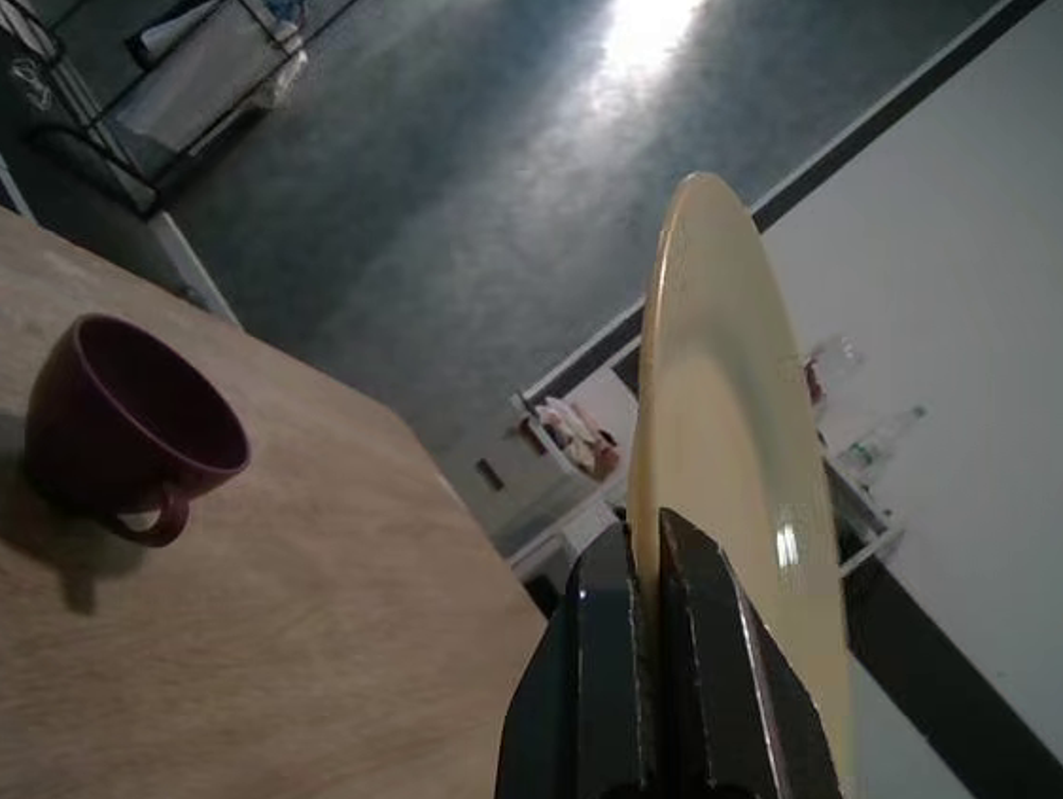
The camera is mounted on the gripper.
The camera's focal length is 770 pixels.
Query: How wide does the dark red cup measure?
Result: approx. 8.4cm
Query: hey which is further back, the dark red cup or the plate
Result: the dark red cup
